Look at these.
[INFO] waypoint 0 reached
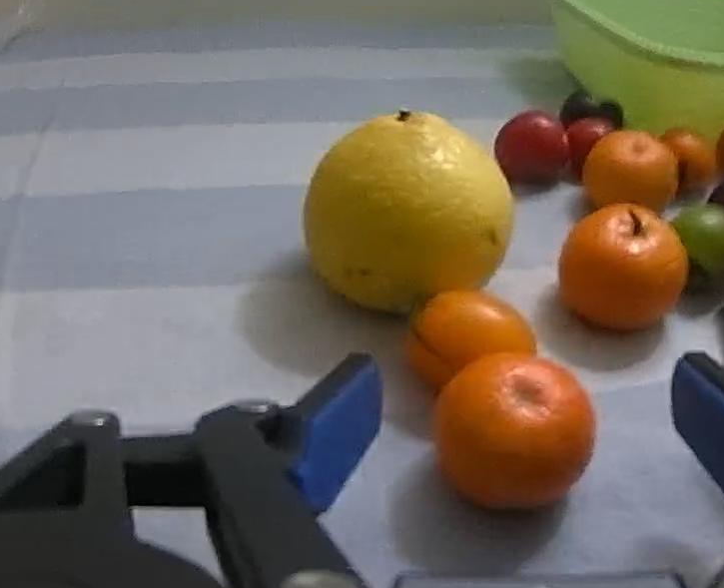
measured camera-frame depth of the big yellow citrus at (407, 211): 0.206 m
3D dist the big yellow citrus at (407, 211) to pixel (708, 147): 0.175 m
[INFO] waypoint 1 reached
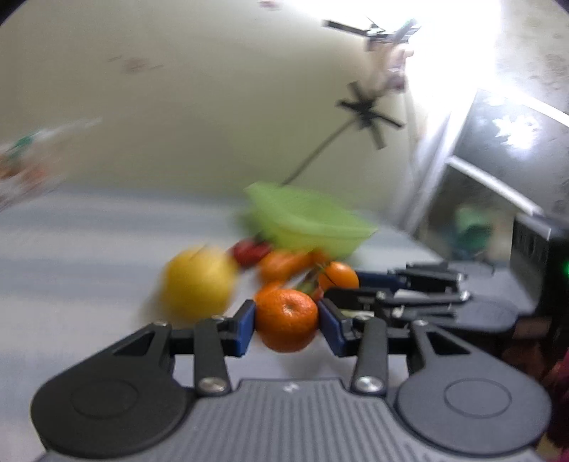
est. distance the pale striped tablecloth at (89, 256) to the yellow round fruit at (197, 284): 0.159 m
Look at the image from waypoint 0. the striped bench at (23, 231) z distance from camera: 0.278 m
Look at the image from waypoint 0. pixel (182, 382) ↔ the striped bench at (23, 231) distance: 0.113 m
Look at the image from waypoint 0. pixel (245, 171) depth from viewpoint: 0.318 m
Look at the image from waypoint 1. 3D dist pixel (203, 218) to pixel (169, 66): 0.270 m
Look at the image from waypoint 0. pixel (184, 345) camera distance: 0.231 m
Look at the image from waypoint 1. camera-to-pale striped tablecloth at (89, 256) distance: 0.240 m
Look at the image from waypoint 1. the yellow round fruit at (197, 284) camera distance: 0.209 m
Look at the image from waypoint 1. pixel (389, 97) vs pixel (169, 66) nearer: pixel (169, 66)
